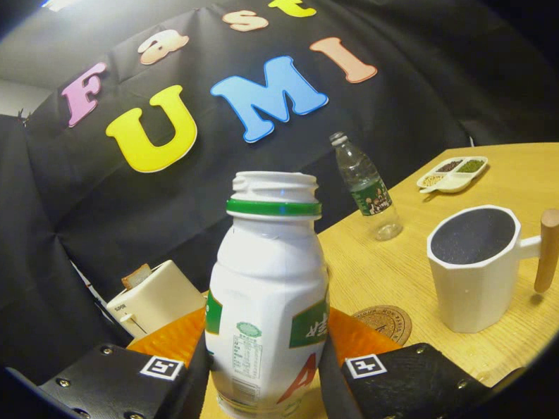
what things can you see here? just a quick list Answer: white bottle, clear bottle, mug, divided dish, coaster, cream-colored object, colorful letters, gripper
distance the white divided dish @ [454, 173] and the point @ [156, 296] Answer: 73.6cm
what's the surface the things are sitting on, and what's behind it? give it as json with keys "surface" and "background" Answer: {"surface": "light wooden table", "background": "black backdrop with colorful letters"}
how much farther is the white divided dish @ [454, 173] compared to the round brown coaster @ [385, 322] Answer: 25.6cm
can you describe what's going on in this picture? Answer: a gripper with black and orange fingers is holding an open white bottle with a green ring around its neck. behind it is a wooden table with a mug, a clear bottle, a divided dish and a round coaster. colorful letters are stuck on a black backdrop at the back.
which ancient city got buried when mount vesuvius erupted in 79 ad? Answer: pompeii
